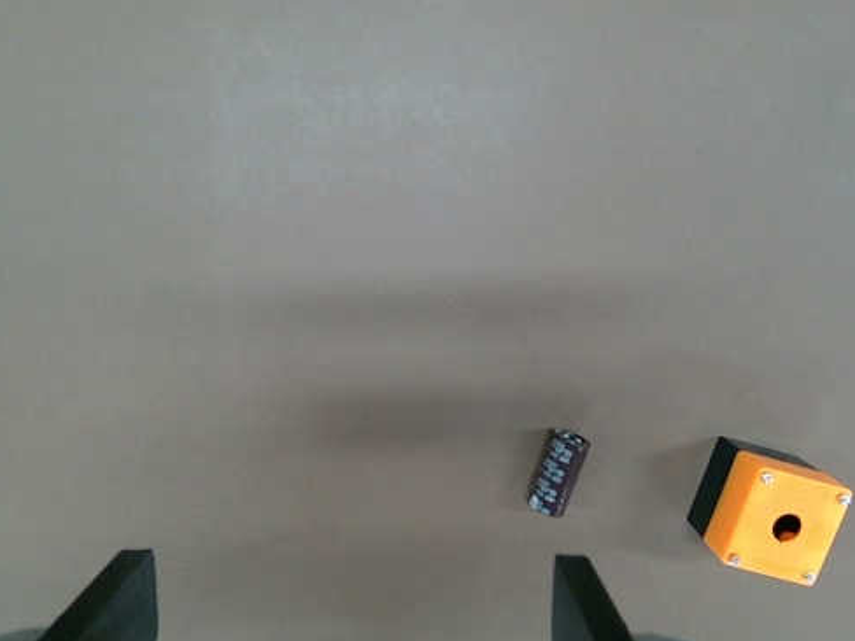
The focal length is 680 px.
<question>The dark little cylinder — how far ahead of the fingertips along the approach axis (cm)?</question>
<answer>33.2 centimetres</answer>
<question>The orange cube — how far ahead of the fingertips along the approach axis (cm)?</question>
<answer>29.9 centimetres</answer>
<question>If the gripper were to line up with the dark little cylinder, would it shift left or right?</question>
<answer>Right</answer>
<question>Check: the orange cube lies to the left of the end effector?</question>
<answer>No</answer>
